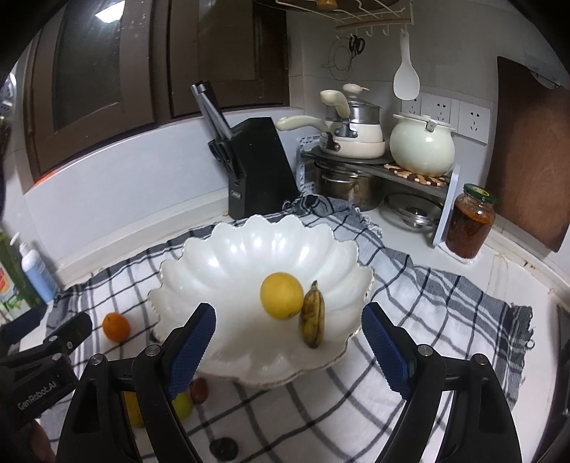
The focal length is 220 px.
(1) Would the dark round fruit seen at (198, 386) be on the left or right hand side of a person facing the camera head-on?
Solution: right
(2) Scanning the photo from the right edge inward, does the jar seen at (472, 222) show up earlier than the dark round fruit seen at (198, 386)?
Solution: yes
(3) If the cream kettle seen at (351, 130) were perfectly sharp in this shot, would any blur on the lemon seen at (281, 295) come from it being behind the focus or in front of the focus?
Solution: in front of the focus
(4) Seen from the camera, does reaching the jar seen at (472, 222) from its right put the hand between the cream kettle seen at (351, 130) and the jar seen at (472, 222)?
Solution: no
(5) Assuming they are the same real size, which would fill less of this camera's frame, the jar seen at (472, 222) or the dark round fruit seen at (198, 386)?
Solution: the jar
